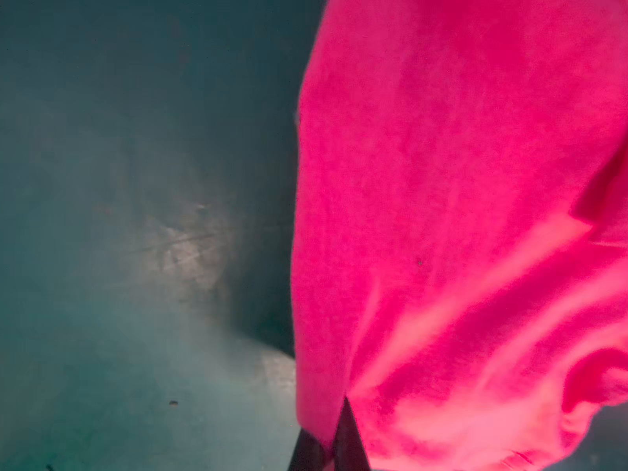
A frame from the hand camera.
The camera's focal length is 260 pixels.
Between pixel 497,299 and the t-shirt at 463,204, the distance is four centimetres.
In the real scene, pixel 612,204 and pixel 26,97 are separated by eighteen centimetres, point to point.
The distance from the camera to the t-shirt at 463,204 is eight centimetres.
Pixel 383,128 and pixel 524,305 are eight centimetres apart.
